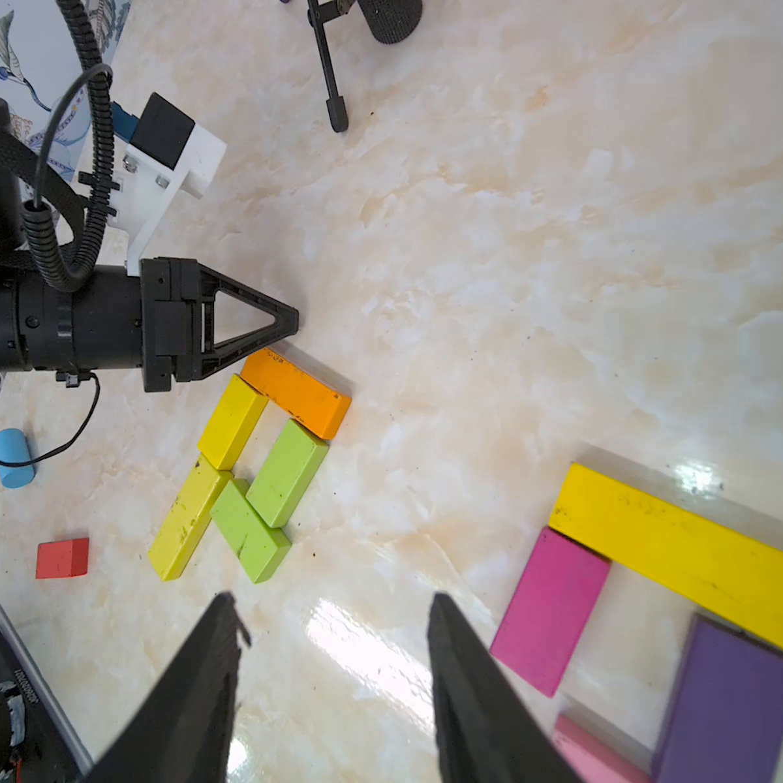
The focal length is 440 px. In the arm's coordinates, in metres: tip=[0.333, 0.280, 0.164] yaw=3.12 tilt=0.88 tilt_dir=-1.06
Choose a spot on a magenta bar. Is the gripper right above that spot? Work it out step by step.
Magenta bar: at (550, 611)
Spot straight below the gripper: (502, 560)
Error right in the image ≈ 0.022 m
Error up in the image ≈ -0.018 m
Image right, in the arm's axes = (cos(yaw), sin(yaw)) = (cos(3.12), sin(3.12)) = (-1.000, 0.022)
Image up, in the arm's axes = (-sin(yaw), cos(yaw)) = (-0.022, -1.000)
Move = error right × image right + error up × image up = 0.022 × (-1.000, 0.022) + (-0.018) × (-0.022, -1.000) = (-0.022, 0.018) m
Target = tip + move = (0.333, 0.280) + (-0.022, 0.018) = (0.311, 0.298) m
Distance to move = √((-0.022)² + 0.018²) = 0.028 m
Lined up (within 0.02 m)? 0.028 ≥ 0.02, so no
